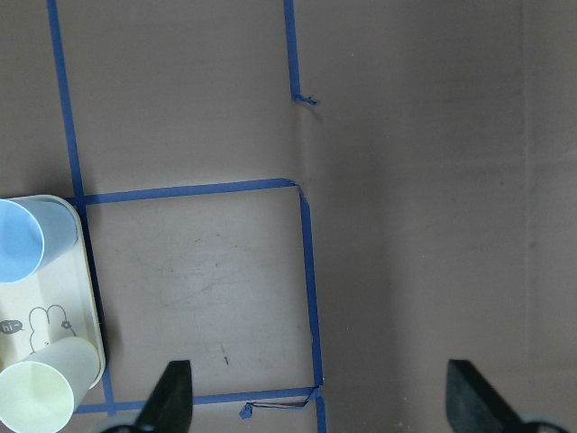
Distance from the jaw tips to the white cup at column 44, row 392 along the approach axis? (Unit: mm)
About 268 millimeters.
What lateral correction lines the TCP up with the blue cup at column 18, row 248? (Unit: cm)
Left 29.4 centimeters.
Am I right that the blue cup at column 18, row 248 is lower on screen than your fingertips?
No.
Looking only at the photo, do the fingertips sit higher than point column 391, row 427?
Yes.
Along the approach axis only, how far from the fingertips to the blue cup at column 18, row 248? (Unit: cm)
About 26.7 centimeters.
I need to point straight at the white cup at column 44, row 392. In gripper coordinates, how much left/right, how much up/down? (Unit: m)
Left 0.278 meters / down 0.161 meters.
